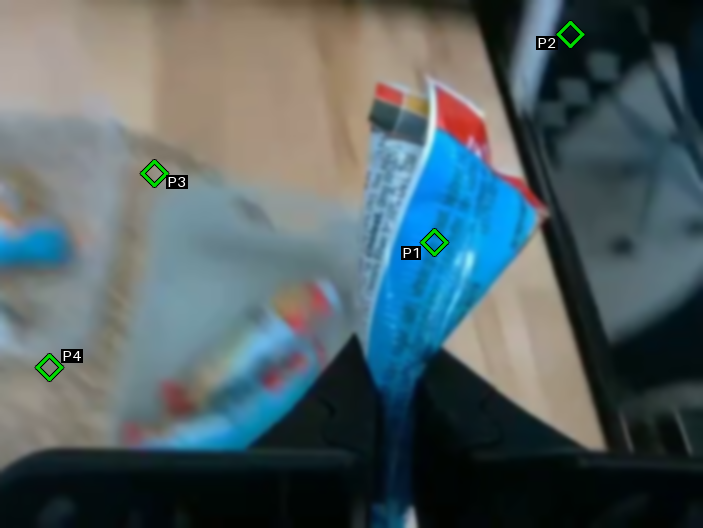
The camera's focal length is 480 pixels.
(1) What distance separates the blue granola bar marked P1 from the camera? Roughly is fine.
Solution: Somewhere near 8 cm.
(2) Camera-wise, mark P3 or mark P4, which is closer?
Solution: Mark P4, by the look of it.
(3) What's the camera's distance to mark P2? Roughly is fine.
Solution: It's roughly 60 cm from the lens.
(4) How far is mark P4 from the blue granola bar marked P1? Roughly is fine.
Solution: I'd say 29 cm.
